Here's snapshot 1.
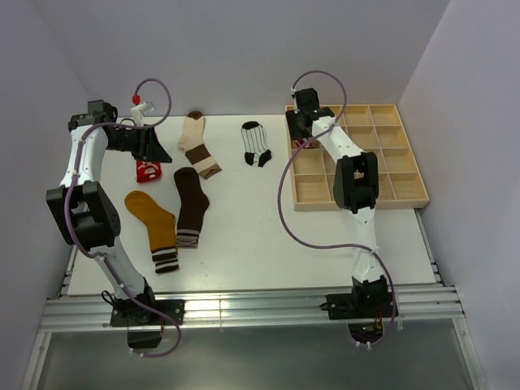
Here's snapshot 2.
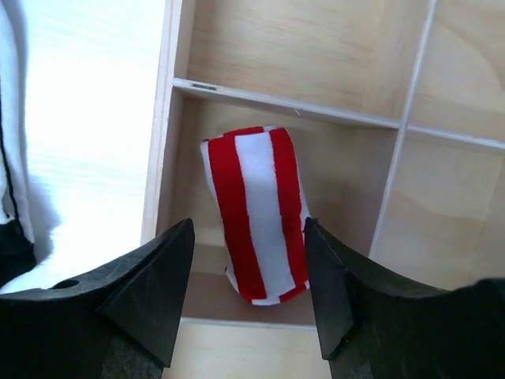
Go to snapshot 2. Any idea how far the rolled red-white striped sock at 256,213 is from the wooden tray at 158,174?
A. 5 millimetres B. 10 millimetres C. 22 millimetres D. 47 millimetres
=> D
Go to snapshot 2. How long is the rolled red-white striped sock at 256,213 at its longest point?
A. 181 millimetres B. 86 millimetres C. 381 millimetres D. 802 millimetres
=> B
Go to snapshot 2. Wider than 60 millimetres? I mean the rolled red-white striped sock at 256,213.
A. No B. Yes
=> A
